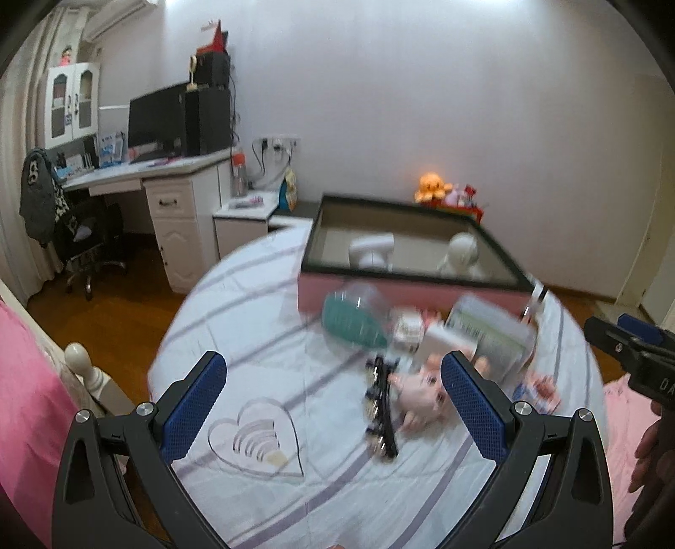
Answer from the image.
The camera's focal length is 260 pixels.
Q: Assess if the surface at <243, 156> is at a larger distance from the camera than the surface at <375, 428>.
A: yes
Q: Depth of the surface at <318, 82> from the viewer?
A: about 1128 millimetres
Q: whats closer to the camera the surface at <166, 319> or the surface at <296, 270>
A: the surface at <296, 270>
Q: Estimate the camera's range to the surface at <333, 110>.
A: about 1213 millimetres
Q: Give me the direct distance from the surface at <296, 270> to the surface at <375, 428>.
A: about 219 millimetres
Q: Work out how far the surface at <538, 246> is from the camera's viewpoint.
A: about 1484 millimetres
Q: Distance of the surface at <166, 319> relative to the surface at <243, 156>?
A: about 988 millimetres
